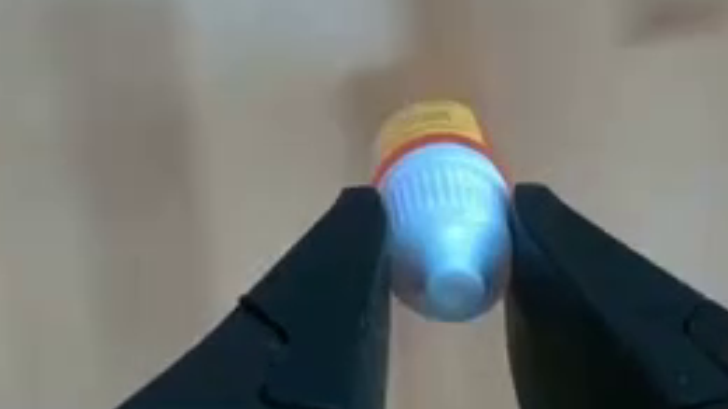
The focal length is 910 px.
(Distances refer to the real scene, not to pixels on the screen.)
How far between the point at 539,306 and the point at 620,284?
1.3 cm

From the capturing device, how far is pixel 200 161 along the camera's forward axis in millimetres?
183

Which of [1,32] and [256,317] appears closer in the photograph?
[256,317]

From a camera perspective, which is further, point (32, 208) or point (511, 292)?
point (32, 208)

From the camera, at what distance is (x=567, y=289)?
83mm

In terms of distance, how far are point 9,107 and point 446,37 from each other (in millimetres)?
89

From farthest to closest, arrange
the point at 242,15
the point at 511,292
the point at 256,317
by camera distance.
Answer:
the point at 242,15, the point at 511,292, the point at 256,317

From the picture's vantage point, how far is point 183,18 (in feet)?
0.576

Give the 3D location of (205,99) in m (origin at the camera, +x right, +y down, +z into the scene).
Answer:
(-0.031, -0.021, 0.179)

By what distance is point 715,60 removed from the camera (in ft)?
0.560

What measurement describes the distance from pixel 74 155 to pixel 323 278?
0.118 m

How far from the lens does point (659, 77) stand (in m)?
0.172

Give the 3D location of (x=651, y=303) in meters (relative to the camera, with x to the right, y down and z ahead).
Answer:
(0.024, 0.008, 0.076)

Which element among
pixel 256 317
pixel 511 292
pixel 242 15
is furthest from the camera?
pixel 242 15

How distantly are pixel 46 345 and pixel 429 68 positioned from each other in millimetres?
98

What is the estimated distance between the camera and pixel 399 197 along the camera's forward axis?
10.5cm

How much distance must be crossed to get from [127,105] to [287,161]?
34mm

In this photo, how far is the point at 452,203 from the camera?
10.1 cm

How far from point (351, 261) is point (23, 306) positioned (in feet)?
0.424

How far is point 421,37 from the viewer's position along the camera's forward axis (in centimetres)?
17.3

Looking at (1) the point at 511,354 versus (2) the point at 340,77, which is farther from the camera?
(2) the point at 340,77

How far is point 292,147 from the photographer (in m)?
0.181

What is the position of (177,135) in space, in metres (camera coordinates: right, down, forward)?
(-0.037, -0.014, 0.182)
